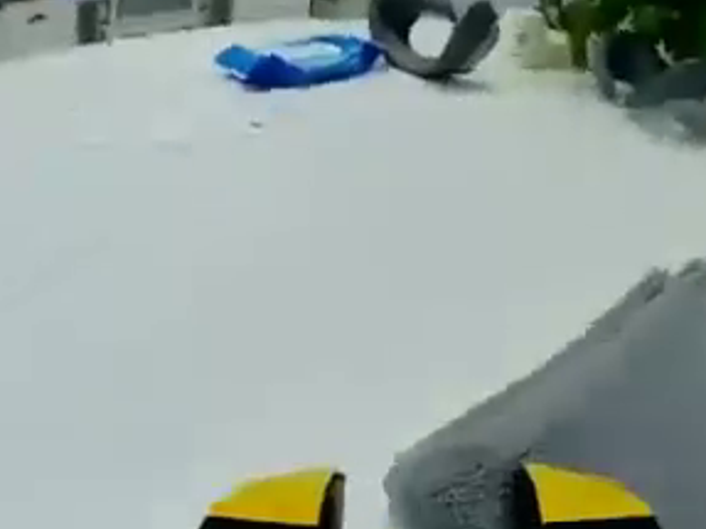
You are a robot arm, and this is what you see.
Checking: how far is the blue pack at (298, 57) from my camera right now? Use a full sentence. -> The distance from the camera to the blue pack at (298, 57) is 55.6 cm.
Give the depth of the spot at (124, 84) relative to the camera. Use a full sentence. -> The distance between the lens and the spot at (124, 84) is 56.7 cm.
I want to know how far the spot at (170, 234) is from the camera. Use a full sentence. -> The distance from the camera to the spot at (170, 234) is 28.4 cm.
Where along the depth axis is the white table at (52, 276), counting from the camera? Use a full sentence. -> The white table at (52, 276) appears at a camera distance of 24.9 cm.
